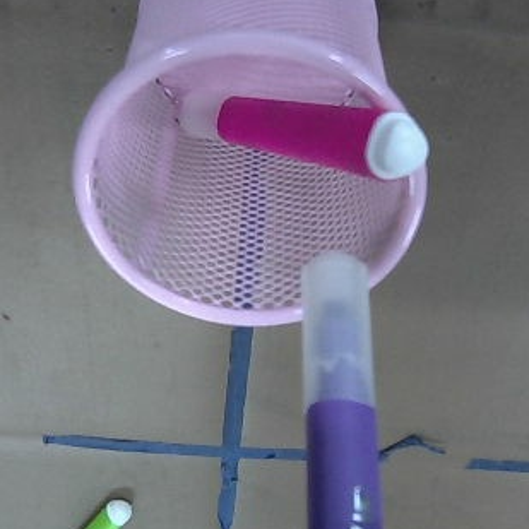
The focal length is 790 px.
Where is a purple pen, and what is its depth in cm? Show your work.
Pixel: (339, 377)
Opposite edges: (309, 480), (379, 476)
Size in the image = sqrt((379 - 309)^2 + (480 - 476)^2) = 70 px
True size: about 1.3 cm
Depth = focal length * true size / size in the image = 790 * 1.3 / 70 = 14.7 cm
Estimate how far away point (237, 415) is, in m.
0.41
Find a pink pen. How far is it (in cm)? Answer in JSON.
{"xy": [374, 142], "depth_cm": 17.2}
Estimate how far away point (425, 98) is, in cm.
29.0
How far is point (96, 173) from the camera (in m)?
0.20
